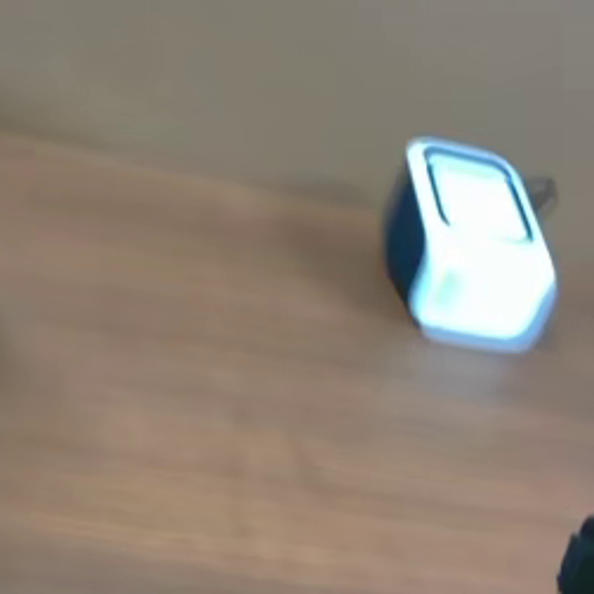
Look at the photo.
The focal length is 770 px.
Question: Of right or left, which half of the picture lacks the white barcode scanner?
Answer: Left

Question: Could the gripper sweep through the whole left half of the photo and hit the white barcode scanner?
Answer: No

